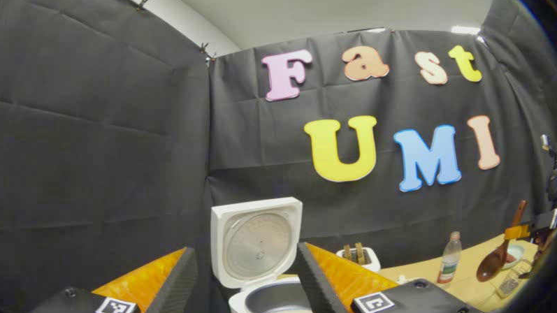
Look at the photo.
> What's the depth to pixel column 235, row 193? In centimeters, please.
around 108.8 centimeters
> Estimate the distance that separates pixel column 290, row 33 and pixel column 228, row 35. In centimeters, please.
around 95.3 centimeters
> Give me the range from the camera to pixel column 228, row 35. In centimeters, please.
around 292.3 centimeters
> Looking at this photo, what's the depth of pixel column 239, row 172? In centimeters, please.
around 111.5 centimeters
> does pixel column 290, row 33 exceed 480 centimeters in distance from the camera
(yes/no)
no
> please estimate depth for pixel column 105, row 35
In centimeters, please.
around 58.0 centimeters
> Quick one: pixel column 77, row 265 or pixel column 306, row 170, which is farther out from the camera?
pixel column 306, row 170
